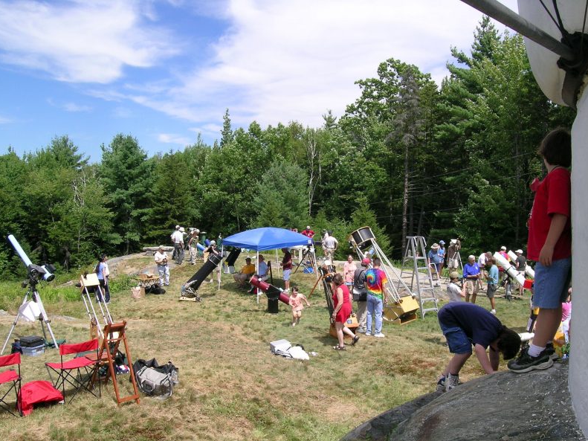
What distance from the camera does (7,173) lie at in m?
46.5

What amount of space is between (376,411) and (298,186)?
36.4m

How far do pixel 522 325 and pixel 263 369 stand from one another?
715 cm

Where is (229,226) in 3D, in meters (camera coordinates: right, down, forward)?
(-6.34, 0.58, 47.23)

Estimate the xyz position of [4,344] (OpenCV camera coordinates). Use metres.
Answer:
(-5.97, 2.56, 10.05)

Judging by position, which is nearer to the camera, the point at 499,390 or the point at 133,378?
the point at 499,390

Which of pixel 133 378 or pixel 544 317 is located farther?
pixel 133 378

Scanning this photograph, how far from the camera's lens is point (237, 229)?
4690cm

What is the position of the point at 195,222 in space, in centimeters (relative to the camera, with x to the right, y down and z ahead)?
(-978, 22, 4774)

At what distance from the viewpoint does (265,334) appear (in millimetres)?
12042

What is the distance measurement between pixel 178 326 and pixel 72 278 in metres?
19.1

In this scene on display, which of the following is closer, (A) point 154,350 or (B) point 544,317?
(B) point 544,317

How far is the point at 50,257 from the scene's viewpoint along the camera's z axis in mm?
41146

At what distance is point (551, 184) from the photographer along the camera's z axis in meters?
2.99

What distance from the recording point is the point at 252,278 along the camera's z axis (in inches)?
644

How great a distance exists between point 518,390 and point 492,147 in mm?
34091

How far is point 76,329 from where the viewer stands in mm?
12329

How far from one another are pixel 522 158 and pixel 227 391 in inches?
1164

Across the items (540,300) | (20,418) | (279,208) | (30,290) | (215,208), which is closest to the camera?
(540,300)

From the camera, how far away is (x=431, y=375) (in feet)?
28.4

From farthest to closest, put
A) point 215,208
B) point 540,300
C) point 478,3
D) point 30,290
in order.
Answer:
point 215,208 > point 30,290 > point 540,300 > point 478,3

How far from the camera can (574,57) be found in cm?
241

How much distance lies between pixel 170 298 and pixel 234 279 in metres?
3.44
